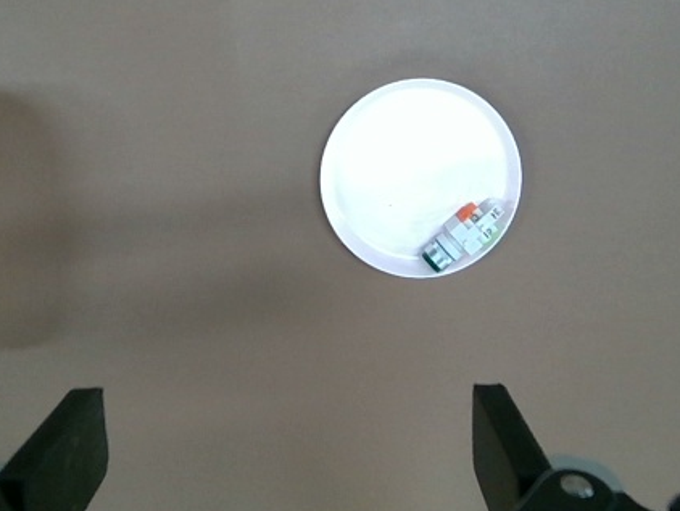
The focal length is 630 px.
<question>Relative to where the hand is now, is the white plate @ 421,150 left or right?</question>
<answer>Right.</answer>
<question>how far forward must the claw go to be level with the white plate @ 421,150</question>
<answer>42.8 cm.</answer>
